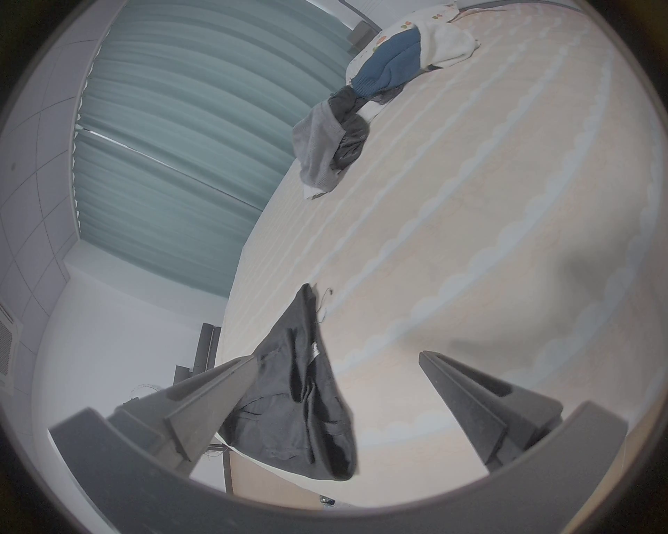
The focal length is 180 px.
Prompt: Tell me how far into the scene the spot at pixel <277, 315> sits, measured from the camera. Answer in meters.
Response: 0.356 m

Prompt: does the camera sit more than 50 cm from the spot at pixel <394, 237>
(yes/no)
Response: no

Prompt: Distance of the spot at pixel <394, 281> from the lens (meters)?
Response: 0.166 m

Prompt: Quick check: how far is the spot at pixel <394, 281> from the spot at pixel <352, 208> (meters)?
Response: 0.150 m

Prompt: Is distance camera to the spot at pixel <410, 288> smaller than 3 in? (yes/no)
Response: no

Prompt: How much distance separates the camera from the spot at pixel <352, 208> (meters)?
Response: 0.270 m

